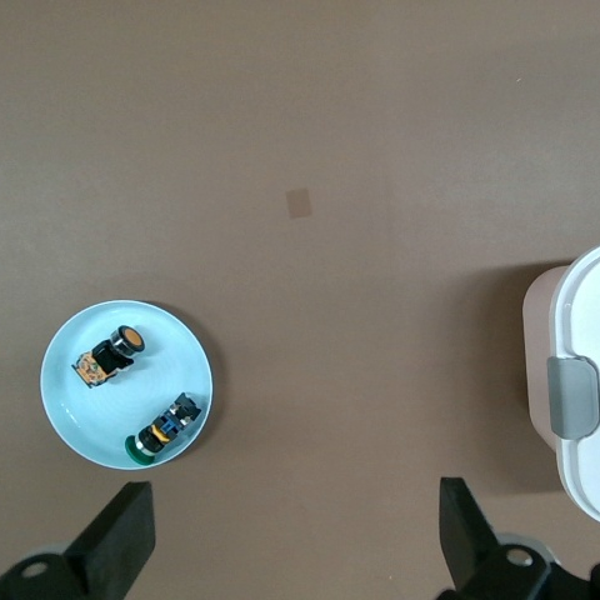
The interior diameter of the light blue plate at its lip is 176 mm.
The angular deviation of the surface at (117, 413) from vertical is 88°.
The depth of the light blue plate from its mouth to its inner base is 16 mm.
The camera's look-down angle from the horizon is 84°.
